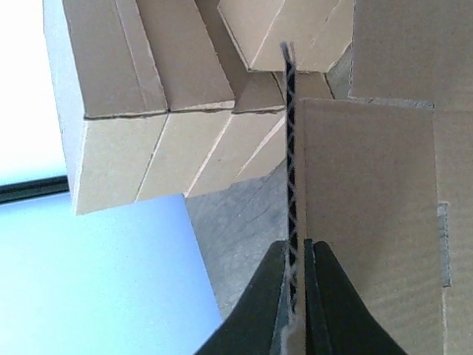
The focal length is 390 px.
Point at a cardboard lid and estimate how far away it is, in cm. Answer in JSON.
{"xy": [119, 78], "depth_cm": 30.5}
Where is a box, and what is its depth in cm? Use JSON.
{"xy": [110, 100], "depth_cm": 29.1}
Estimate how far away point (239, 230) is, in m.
0.655
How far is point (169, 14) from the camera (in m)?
0.370
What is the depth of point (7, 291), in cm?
68.7
